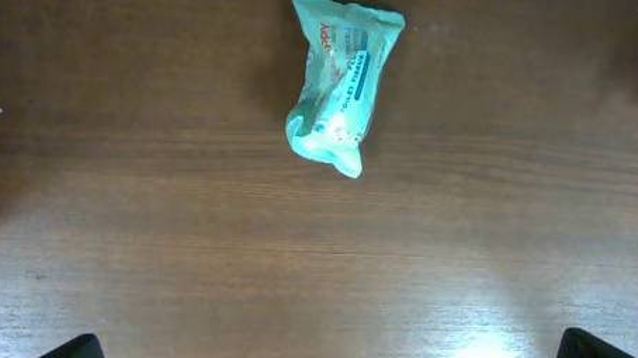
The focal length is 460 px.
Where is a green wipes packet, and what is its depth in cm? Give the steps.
Location: (353, 31)
Edge pixels: (314, 160), (349, 4)
Size in pixels = sqrt((349 - 314)**2 + (160 - 4)**2) = 160 px
Real size ~ 11.4 cm
Depth = focal length * real size / size in pixels = 460 * 11.4 / 160 = 32.8 cm
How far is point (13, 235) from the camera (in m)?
0.345
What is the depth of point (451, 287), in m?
0.400
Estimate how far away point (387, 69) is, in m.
0.359
